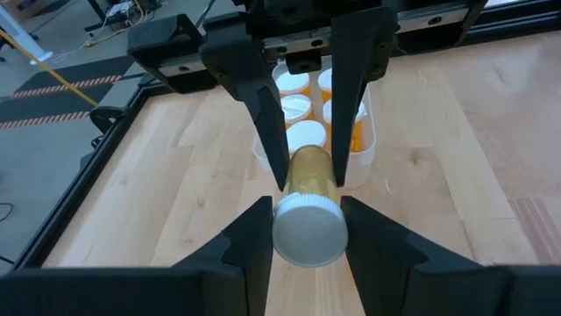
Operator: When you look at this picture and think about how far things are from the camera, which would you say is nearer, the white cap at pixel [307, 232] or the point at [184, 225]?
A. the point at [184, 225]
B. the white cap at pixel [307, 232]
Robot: B
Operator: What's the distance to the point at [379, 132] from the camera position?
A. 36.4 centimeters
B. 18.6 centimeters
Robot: A
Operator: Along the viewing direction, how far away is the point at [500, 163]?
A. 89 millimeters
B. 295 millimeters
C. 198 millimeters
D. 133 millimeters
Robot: B
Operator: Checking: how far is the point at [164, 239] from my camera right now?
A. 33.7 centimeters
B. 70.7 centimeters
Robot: A
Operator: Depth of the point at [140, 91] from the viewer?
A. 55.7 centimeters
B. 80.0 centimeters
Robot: A
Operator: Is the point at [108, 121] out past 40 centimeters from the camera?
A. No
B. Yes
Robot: B
